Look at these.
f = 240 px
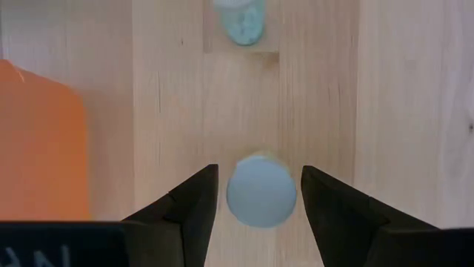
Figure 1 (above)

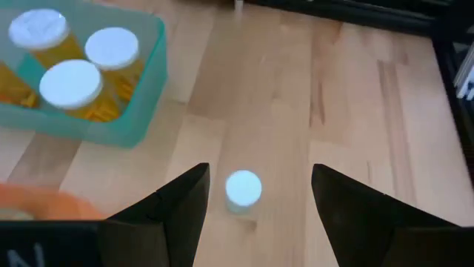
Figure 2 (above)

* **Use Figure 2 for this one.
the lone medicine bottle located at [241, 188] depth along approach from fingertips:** 5.6 centimetres
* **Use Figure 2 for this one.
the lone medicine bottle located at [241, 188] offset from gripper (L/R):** 0.8 centimetres to the left
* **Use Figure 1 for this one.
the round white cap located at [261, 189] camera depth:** 9.1 centimetres
